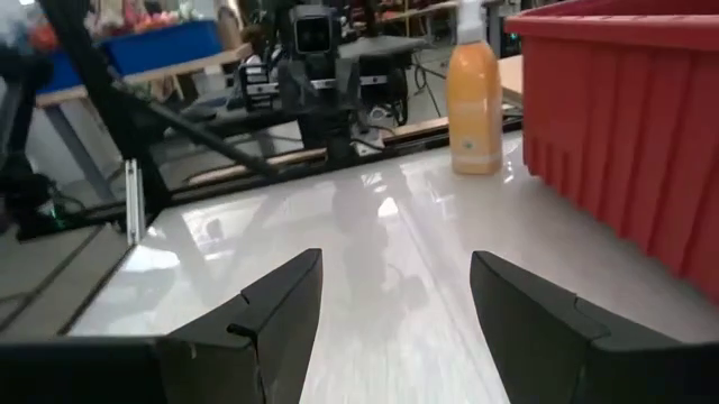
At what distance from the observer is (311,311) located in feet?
0.302

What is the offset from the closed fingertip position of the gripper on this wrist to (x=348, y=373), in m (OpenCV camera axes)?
(-0.021, 0.134, 0.218)

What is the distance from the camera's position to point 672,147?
11.45 inches

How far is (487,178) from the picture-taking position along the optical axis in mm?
618

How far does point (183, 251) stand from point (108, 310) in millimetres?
131

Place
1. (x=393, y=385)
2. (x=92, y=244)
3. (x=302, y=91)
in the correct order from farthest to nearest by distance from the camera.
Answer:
(x=92, y=244), (x=302, y=91), (x=393, y=385)

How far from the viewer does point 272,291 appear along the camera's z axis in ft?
0.250

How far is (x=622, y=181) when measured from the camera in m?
0.352

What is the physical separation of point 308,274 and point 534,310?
4.9cm

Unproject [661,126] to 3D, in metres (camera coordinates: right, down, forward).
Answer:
(0.247, -0.064, 0.297)

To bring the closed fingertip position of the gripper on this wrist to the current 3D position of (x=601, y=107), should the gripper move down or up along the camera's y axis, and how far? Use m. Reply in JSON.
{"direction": "up", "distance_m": 0.114}

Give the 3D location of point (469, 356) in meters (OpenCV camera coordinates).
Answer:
(0.096, 0.135, 0.321)

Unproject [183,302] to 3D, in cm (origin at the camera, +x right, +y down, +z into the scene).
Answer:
(-22.6, 12.6, 46.3)

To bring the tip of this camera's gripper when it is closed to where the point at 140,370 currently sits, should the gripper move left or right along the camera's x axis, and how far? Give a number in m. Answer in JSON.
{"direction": "left", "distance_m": 0.032}

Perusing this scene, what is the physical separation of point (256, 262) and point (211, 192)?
0.299 m

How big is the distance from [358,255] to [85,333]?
347 mm

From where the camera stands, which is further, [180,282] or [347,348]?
[180,282]

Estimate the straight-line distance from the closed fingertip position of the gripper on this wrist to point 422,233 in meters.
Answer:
0.408

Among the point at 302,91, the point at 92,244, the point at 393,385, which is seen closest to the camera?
the point at 393,385

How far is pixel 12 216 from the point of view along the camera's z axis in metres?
0.690

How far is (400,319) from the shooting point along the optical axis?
0.376 metres

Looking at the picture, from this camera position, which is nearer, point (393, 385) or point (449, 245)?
point (393, 385)

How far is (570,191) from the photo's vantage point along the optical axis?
441 mm

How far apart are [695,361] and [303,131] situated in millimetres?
720

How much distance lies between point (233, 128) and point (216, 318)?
3.149 ft

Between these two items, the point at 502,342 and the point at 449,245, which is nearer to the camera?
the point at 502,342

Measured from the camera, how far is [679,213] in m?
0.300
